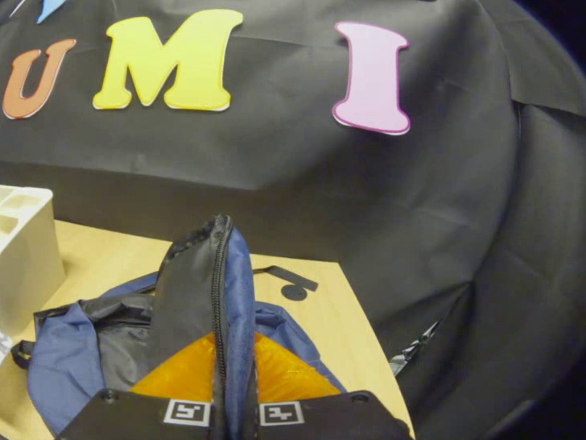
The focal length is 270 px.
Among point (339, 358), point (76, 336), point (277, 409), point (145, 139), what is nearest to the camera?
point (277, 409)

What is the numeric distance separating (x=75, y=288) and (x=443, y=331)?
37.75 inches

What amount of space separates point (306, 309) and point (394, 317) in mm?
403

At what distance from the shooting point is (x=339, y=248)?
644mm

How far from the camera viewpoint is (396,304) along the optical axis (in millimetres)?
714

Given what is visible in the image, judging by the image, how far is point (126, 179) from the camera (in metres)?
0.52

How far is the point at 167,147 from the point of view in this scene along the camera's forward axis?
518 mm

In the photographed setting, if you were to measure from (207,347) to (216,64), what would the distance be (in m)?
0.58

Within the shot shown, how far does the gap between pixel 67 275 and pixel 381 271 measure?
2.445 feet

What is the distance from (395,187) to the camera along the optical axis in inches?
22.49

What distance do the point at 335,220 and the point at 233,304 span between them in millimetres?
506

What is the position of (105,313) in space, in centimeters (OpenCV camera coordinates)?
(-27.0, 15.5, 29.3)

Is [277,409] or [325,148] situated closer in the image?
[277,409]

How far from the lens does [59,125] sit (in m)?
0.44

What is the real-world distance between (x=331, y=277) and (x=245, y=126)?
435 millimetres

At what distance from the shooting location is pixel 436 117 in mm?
499

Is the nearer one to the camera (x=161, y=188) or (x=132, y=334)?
(x=132, y=334)

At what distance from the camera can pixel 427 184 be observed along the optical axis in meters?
0.56

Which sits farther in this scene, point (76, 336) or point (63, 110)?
point (63, 110)

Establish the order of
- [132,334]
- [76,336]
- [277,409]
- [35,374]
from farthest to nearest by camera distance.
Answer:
[132,334], [76,336], [35,374], [277,409]

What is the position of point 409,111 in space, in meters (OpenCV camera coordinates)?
(0.266, -0.264, 0.495)

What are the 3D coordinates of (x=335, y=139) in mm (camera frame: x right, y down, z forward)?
(94, -187, 525)

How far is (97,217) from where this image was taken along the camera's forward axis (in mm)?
560
